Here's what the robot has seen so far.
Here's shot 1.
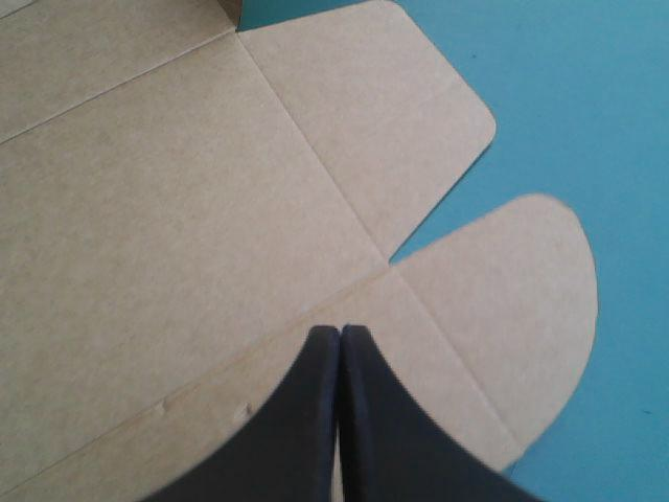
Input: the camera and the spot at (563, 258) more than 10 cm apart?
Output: Yes
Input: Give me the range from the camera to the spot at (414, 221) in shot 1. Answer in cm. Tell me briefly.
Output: Roughly 26.8 cm.
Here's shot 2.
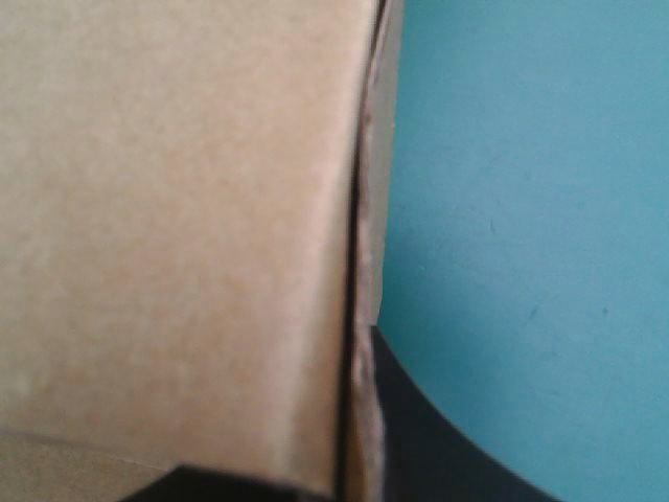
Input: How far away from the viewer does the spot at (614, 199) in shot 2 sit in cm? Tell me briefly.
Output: The camera is 29.7 cm from the spot at (614, 199) in shot 2.
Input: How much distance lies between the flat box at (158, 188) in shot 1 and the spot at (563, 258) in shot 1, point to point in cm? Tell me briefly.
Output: Straight line: 21.5 cm.
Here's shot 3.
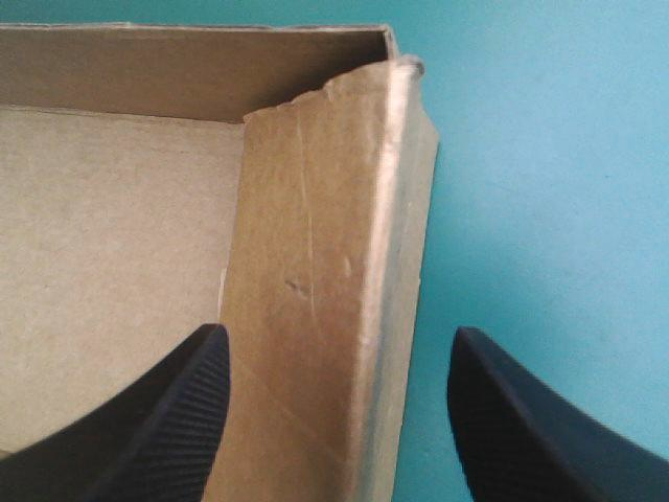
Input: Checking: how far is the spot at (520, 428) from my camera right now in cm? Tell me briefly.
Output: Somewhere near 8.1 cm.
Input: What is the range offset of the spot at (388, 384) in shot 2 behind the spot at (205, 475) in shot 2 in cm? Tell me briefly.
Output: It's 2.8 cm farther away.
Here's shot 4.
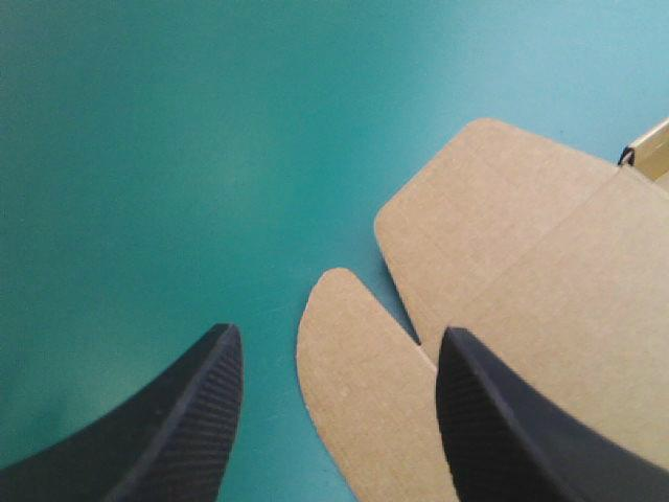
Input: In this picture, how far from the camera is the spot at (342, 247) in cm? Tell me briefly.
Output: Around 43.9 cm.
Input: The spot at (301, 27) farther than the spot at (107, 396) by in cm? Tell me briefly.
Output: I'd say 15.3 cm.
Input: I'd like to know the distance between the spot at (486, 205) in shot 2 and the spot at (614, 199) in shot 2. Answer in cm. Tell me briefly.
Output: Approximately 6.9 cm.
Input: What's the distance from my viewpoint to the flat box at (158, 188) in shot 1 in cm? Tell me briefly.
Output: That's 28.5 cm.
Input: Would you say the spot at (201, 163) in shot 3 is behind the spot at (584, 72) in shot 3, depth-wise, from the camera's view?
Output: Yes
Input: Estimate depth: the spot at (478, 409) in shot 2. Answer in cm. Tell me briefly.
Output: It's about 29.7 cm away.
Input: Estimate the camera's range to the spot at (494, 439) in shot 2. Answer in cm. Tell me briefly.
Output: I'd say 29.3 cm.
